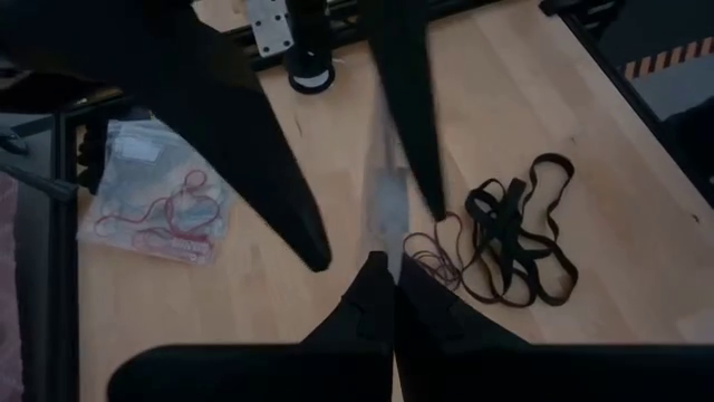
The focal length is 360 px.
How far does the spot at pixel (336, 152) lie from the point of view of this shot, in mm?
Depth: 463 mm.
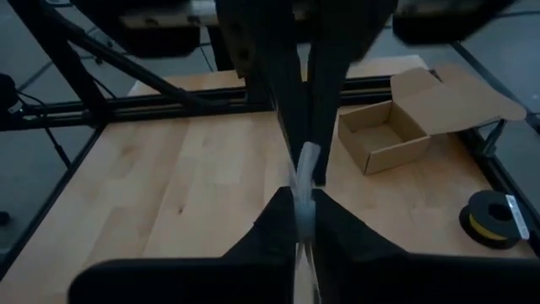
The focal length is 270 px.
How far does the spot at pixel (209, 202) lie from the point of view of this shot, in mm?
Depth: 442 mm.
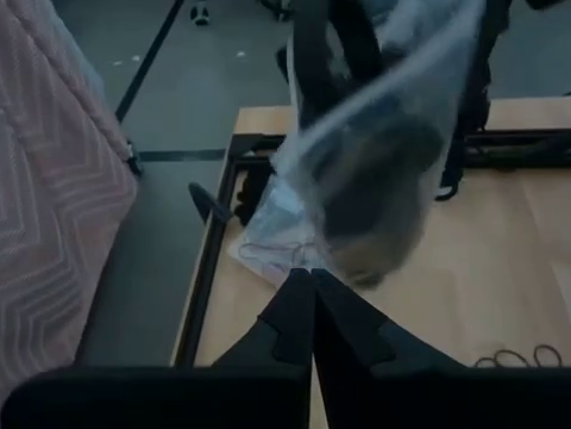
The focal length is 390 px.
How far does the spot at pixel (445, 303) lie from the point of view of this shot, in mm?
Depth: 509 mm.
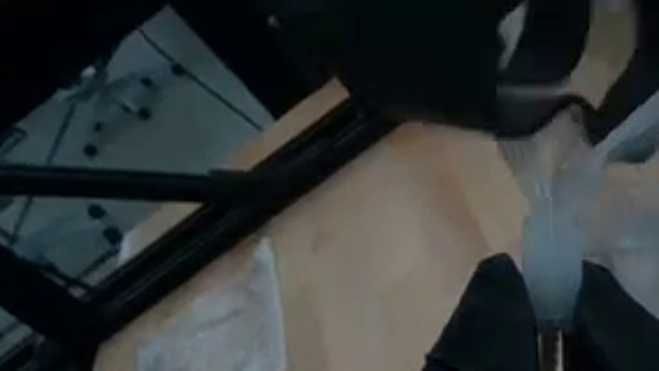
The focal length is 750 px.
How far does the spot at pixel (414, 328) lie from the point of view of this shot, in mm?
Depth: 466 mm.
